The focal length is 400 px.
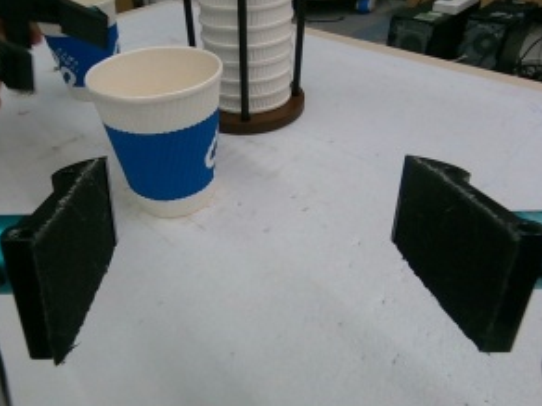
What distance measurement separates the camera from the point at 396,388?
0.183 m

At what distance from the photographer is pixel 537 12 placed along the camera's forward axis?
1715 millimetres

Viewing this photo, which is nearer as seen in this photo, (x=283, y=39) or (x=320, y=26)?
(x=283, y=39)

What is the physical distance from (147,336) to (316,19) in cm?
283.3

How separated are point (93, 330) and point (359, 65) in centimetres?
38.7

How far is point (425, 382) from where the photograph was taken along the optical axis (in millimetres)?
186

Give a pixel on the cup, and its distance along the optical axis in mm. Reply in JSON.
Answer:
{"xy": [162, 136], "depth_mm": 220}

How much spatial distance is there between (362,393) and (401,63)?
1.252 feet

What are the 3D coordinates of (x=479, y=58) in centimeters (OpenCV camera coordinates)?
(79.8, -56.0, 165.6)

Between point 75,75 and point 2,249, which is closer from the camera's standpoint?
point 2,249

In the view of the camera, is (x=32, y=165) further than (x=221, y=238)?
Yes

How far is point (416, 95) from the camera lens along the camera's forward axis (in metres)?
0.401

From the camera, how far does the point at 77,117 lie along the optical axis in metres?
0.372

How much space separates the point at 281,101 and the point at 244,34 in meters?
0.078

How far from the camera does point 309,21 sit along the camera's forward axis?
8.801ft

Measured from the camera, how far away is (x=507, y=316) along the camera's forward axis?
80 mm

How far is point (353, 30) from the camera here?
2.515 meters

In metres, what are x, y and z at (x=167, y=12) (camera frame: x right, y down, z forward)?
(-0.171, -0.316, 0.649)
